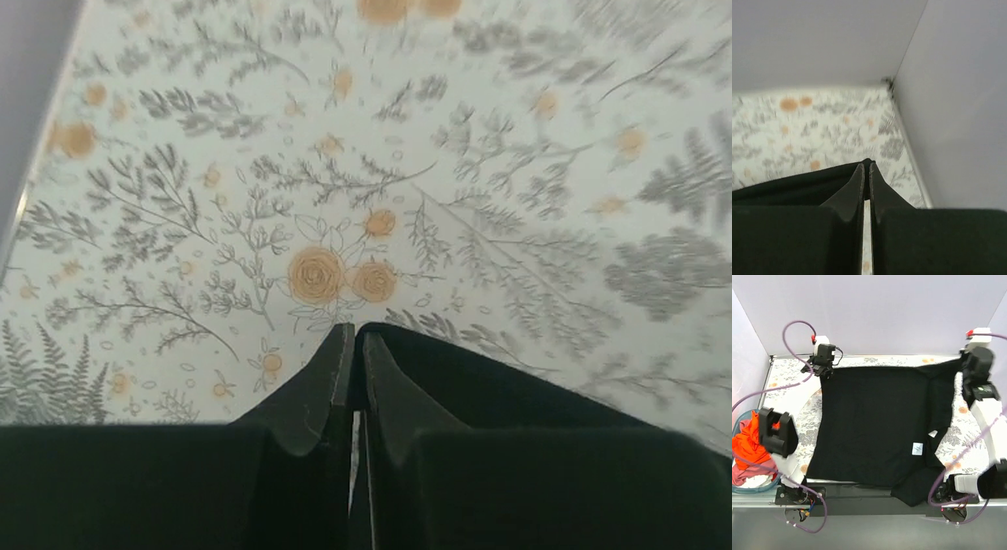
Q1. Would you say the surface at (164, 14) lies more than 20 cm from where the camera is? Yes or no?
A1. yes

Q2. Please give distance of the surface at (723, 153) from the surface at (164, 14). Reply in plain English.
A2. Around 40.6 cm, point to point.

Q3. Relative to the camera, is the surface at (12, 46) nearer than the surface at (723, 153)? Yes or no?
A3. no

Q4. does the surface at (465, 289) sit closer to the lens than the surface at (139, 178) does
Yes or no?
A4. yes

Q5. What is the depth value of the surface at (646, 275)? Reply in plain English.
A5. 31.0 cm.

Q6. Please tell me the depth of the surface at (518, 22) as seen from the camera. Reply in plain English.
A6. Around 34.4 cm.

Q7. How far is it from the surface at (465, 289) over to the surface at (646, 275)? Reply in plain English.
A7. ~10.9 cm

